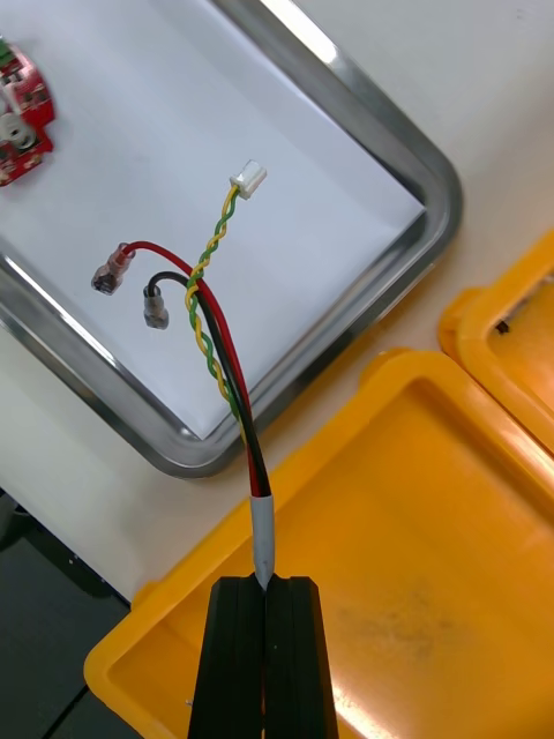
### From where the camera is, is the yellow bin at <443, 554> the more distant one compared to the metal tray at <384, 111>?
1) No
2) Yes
2

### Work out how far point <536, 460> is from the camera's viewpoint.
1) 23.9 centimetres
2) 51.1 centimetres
1

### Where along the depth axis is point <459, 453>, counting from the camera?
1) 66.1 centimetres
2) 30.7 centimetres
2

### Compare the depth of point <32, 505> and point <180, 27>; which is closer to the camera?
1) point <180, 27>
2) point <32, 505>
1

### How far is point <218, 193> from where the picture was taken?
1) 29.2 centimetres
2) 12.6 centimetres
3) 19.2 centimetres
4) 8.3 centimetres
1

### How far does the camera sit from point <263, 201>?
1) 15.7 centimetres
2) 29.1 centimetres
2

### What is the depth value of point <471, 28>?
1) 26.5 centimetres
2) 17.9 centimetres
1

